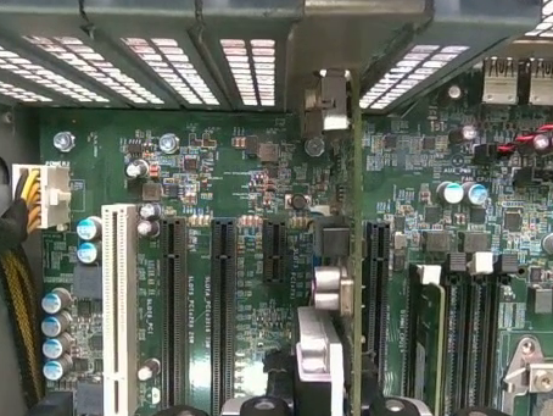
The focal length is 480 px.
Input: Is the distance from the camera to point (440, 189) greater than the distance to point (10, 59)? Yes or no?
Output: Yes.
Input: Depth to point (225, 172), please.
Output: That's 7.7 inches.
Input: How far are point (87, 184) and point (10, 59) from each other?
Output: They're about 3.2 inches apart.
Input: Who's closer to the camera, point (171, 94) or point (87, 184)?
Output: Point (171, 94) is closest.
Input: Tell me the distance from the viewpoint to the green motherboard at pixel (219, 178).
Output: Around 7.7 inches.
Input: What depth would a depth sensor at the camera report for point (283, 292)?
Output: Close to 7.8 inches.
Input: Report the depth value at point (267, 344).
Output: 7.8 inches from the camera.
